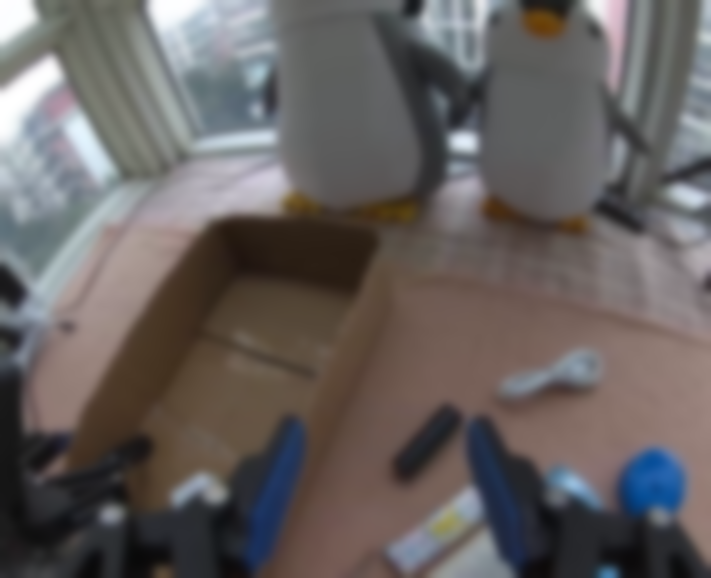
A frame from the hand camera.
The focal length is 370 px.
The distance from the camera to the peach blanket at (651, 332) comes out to 0.214 meters.
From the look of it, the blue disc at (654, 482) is 0.147 meters from the camera.
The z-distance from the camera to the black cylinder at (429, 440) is 0.204 meters.
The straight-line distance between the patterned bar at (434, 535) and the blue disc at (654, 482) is 0.147 meters.
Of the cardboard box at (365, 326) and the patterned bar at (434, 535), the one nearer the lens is the patterned bar.
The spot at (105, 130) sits 0.533 meters from the camera.
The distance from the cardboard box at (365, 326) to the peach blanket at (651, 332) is 0.223 meters.
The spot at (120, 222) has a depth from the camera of 0.514 meters.
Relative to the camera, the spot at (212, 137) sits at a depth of 0.593 meters.
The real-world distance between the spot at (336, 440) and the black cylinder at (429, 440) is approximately 0.062 meters.
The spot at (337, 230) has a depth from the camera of 0.273 meters.
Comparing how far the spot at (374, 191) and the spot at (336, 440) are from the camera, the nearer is the spot at (336, 440).
